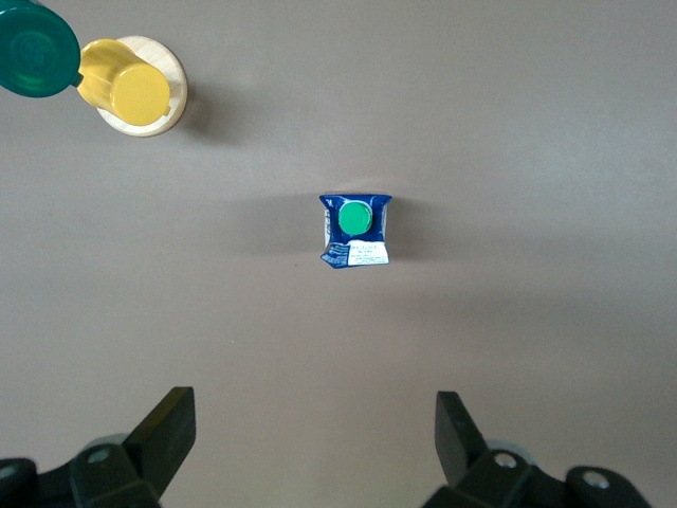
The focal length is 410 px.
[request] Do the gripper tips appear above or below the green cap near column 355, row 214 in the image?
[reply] Below
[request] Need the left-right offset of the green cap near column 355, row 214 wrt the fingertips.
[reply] 2.3 cm right
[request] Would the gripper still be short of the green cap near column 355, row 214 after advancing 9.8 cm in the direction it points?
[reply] Yes
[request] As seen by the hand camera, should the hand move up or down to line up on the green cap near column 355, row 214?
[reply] Up
